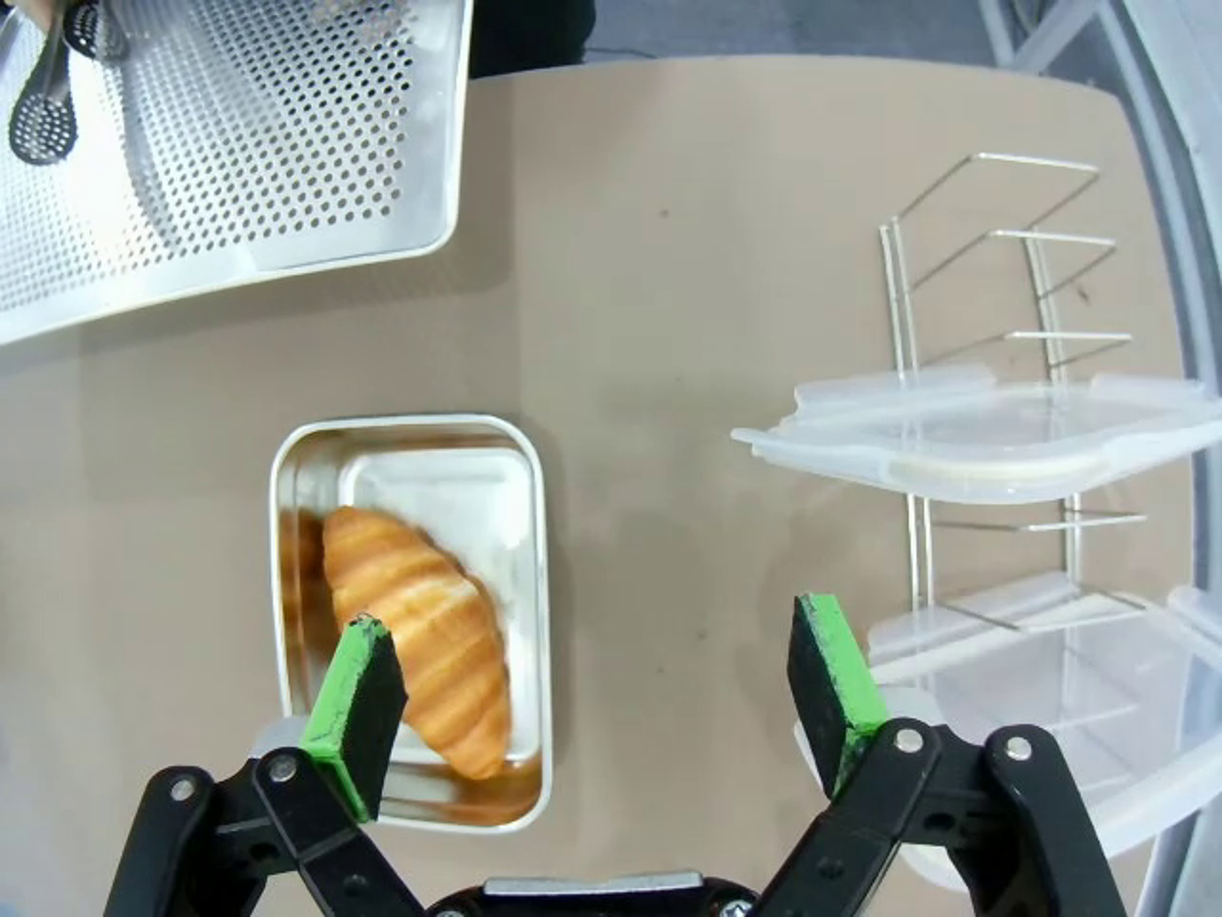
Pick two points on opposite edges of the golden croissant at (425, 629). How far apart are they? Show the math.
Actual size ≈ 14.2 cm
Edges: (343, 508), (507, 750)
Apparent size = √((507 − 343)² + (750 − 508)²) = 292 px
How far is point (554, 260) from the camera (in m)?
0.338
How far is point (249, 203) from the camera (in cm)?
28.4
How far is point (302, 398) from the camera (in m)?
0.347
